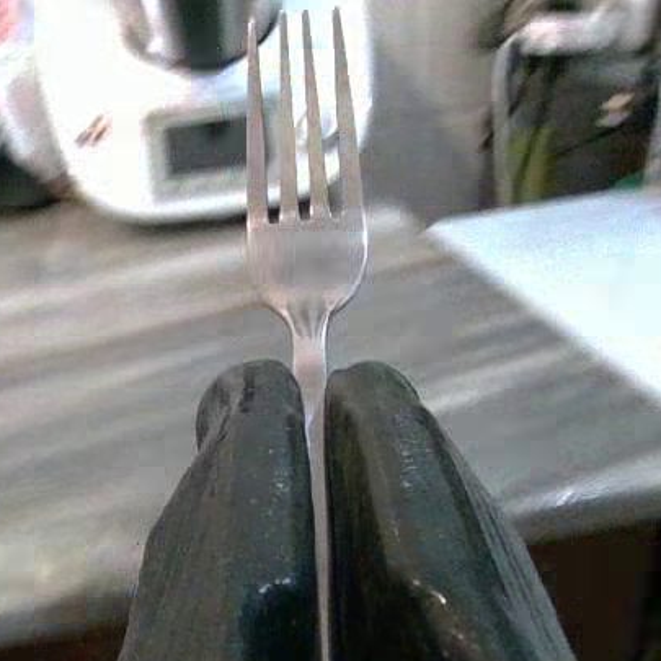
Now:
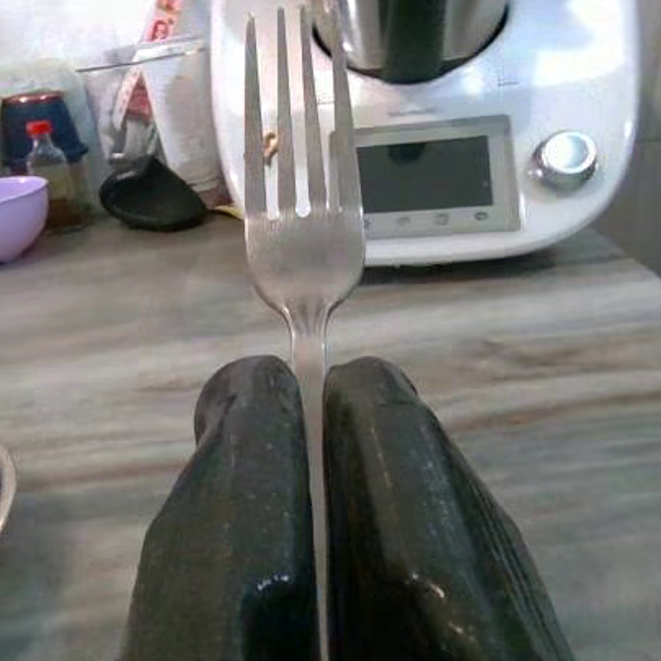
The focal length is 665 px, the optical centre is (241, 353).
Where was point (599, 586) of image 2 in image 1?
hidden
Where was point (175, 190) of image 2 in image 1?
[22, 180]
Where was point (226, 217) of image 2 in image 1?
[69, 202]
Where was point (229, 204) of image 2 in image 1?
[70, 190]
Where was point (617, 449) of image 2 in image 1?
hidden
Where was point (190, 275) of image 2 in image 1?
[42, 244]
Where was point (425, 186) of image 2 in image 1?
[221, 157]
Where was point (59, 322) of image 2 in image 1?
out of view
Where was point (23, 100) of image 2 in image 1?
out of view
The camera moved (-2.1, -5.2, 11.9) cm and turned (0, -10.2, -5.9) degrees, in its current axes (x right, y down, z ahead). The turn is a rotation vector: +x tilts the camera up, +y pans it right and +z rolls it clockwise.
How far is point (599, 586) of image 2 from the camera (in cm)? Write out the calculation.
Match in image 1: hidden, so can't triangulate
Depth by eye ~ 19.6 cm
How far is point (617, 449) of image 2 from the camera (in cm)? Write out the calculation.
Match in image 1: hidden, so can't triangulate
Depth by eye ~ 25.3 cm
